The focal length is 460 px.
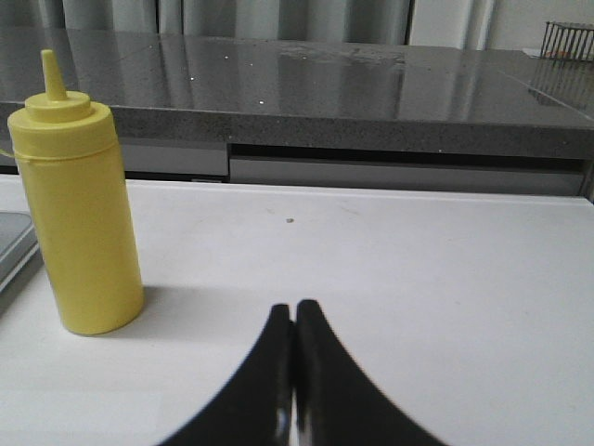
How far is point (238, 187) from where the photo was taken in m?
0.585

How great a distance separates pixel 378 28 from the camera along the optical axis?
1090mm

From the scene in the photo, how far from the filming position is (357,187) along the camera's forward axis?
0.603 m

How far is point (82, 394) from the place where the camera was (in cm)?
29.9

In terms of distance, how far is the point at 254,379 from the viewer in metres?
0.079

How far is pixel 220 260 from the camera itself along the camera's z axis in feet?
1.446

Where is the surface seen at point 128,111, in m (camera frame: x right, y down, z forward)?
(-0.197, -0.119, 0.548)

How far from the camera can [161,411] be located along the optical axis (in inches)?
11.44

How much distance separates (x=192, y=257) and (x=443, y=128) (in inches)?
12.80

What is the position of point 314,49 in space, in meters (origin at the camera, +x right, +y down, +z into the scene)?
(0.042, -0.342, 0.967)

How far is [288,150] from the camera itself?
602 millimetres

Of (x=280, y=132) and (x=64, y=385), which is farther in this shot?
(x=280, y=132)

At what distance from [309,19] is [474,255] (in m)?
0.826

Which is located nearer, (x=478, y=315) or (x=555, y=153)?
(x=478, y=315)

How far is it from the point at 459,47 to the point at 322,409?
1.135 m

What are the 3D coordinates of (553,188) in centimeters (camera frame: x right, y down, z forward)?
(33.6, -3.1, 59.7)

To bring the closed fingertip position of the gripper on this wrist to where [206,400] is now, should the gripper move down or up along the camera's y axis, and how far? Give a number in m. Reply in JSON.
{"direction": "down", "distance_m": 0.090}

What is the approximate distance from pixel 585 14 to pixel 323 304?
1.057m

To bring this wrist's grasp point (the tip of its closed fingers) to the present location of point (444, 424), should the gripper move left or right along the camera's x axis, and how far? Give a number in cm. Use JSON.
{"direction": "right", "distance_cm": 9.1}

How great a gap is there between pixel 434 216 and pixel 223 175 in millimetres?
272

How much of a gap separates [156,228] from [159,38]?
668 millimetres

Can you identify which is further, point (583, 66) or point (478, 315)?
point (583, 66)

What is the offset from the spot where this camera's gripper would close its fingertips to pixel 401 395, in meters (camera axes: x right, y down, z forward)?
(0.069, 0.090, 0.192)

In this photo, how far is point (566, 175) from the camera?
0.588 meters

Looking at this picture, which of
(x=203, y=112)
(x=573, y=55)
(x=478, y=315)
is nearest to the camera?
(x=478, y=315)

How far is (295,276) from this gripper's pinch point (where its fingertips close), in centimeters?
30.7

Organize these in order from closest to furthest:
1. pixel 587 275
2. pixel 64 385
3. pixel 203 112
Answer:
pixel 64 385 → pixel 587 275 → pixel 203 112
